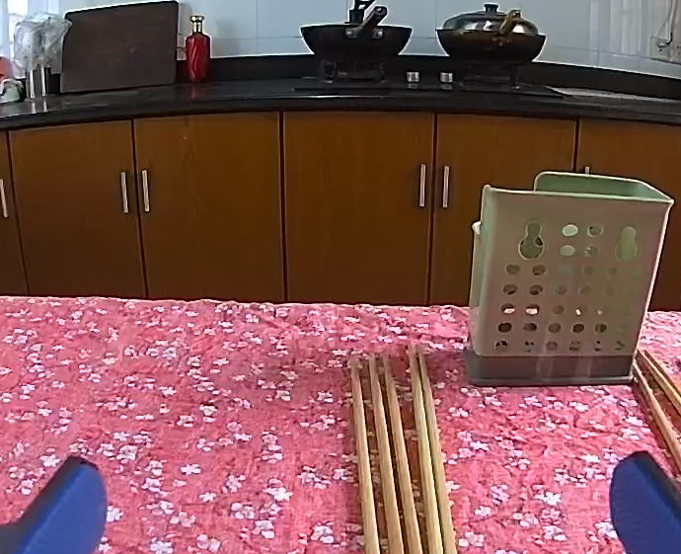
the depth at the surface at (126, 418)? 38.0 cm.
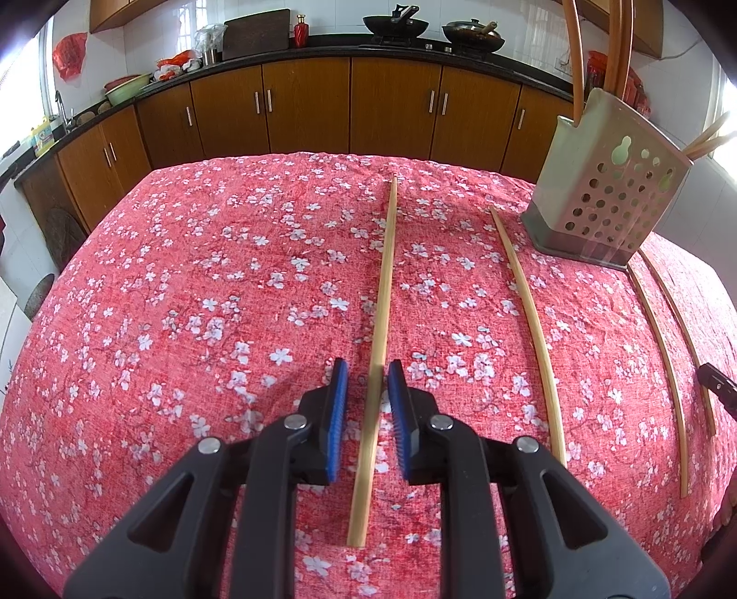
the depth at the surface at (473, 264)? 18.5 cm.
